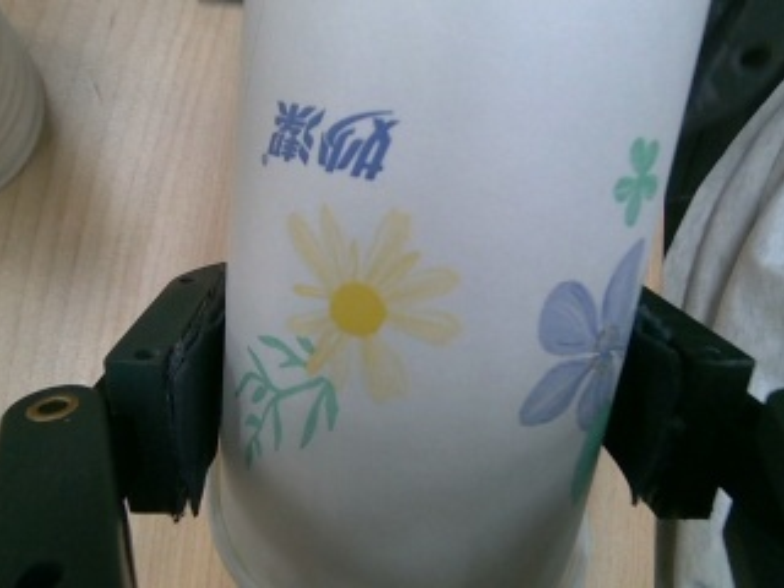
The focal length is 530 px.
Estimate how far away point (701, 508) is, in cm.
7.2
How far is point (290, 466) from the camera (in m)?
0.07
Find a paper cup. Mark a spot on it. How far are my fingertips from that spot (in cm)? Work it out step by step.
Where the fingertips would meet: pixel (388, 329), depth ≈ 11.4 cm
Paper cup: pixel (459, 128), depth ≈ 5.5 cm
Forward = object depth − fingertip depth = 5.5 − 11.4 = -5.9 cm
Right of the fingertips ≈ 0.2 cm
Down from the fingertips ≈ -2.4 cm
Straight-line distance = √(forward² + right² + down²) = √((-5.9)² + 0.2² + (-2.4)²) = 6.4 cm
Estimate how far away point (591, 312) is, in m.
0.06
